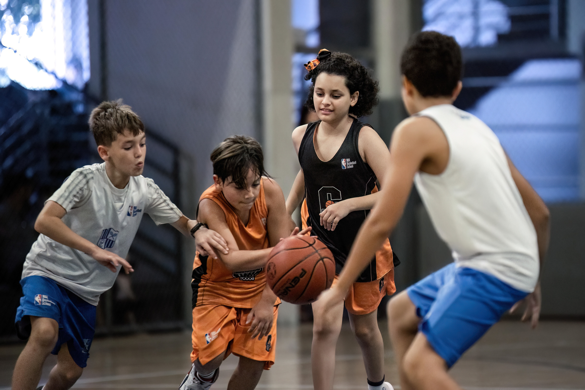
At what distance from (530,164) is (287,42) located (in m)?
3.43

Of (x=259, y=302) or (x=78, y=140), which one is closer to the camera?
(x=259, y=302)

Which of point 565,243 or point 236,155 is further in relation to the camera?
point 565,243

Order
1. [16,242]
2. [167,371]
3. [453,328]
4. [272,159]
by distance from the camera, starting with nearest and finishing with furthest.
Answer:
[453,328] → [167,371] → [16,242] → [272,159]

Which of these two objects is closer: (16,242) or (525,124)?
(16,242)

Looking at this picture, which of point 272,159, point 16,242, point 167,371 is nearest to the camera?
point 167,371

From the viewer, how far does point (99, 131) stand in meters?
5.85

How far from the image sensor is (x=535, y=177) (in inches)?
617

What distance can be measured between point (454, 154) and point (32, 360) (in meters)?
2.49

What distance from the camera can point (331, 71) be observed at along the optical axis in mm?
6117

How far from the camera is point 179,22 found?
14.3 metres

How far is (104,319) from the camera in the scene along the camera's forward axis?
13.0 meters

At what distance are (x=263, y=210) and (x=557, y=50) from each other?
10764 mm

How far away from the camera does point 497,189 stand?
3.84 m

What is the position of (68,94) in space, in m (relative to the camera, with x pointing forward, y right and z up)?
(13.02, -2.27, 1.01)

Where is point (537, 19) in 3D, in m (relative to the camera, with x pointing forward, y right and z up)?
(16.03, 3.05, 2.19)

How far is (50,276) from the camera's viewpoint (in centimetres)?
586

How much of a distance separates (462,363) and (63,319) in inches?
167

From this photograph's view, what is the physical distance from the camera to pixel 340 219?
5.85 m

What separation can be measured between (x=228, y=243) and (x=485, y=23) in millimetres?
11267

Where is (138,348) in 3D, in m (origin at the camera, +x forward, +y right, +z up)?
(11.59, -1.38, -1.38)

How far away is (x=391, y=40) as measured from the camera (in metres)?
15.5

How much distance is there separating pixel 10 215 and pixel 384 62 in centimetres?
533
